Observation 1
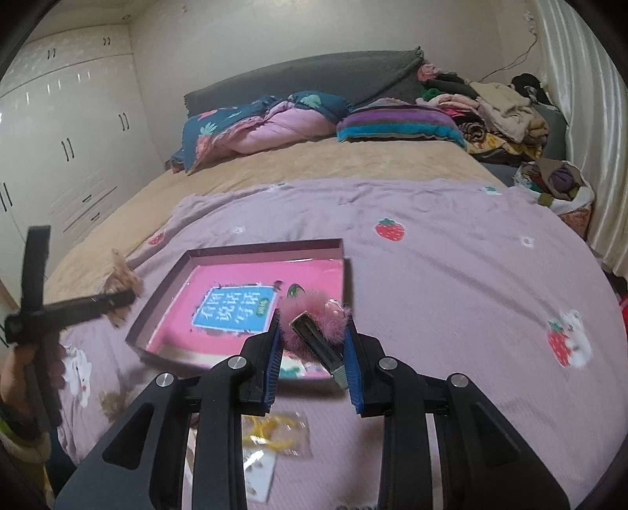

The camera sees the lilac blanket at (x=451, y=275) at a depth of 30.3cm.
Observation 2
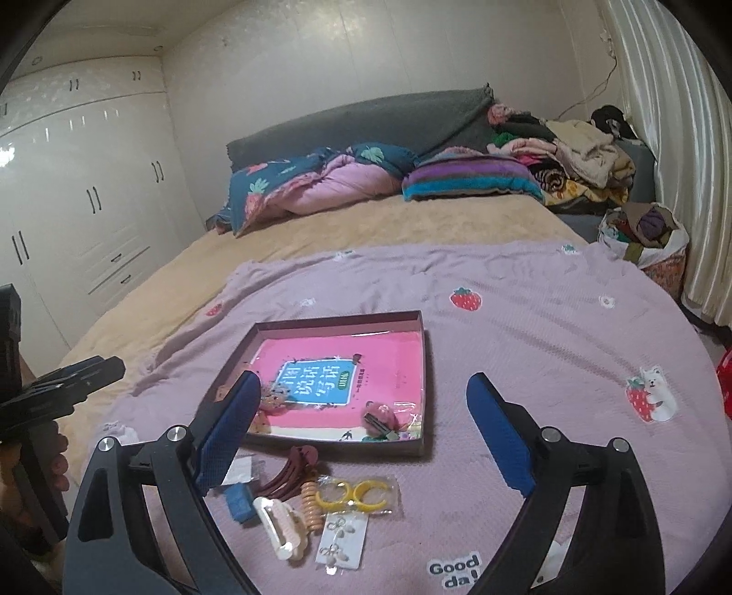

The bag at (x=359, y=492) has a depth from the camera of 22.8cm.
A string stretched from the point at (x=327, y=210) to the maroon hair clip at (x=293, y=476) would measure 126.6cm.
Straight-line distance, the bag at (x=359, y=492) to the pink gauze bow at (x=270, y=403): 17.7cm.
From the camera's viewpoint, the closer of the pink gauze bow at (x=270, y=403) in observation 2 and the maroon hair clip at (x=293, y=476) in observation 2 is the maroon hair clip.
